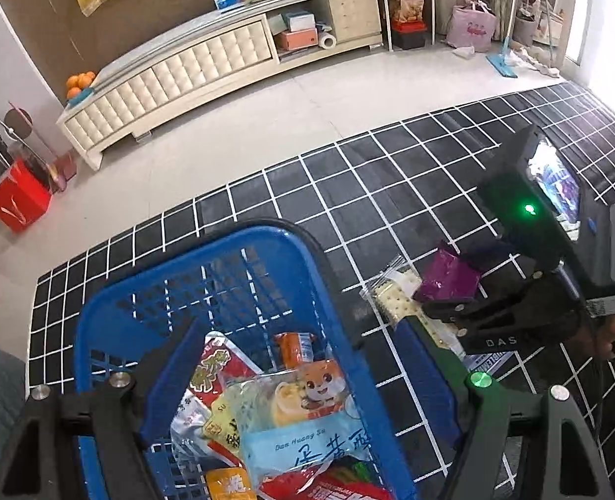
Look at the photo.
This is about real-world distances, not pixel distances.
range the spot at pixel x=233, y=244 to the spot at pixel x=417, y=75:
1426 mm
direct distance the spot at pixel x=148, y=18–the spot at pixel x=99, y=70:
425 mm
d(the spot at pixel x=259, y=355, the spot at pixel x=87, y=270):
312 mm
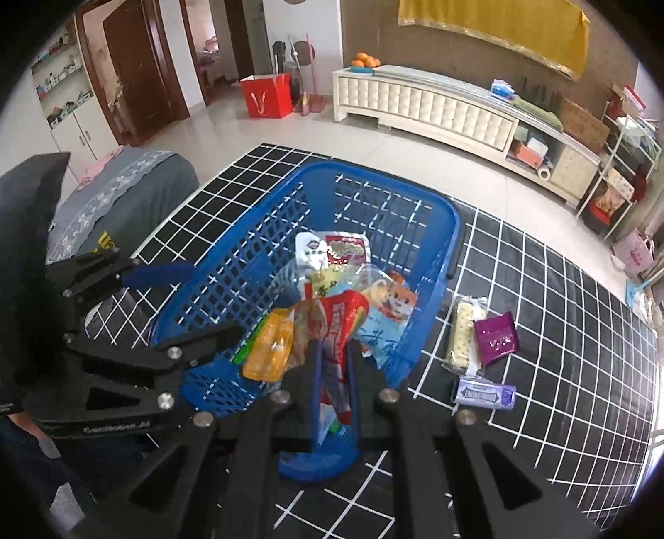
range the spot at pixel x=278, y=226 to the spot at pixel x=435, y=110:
1452 mm
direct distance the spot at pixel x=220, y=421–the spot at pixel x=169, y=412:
31 mm
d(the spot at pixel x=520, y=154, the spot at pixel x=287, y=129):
1533 mm
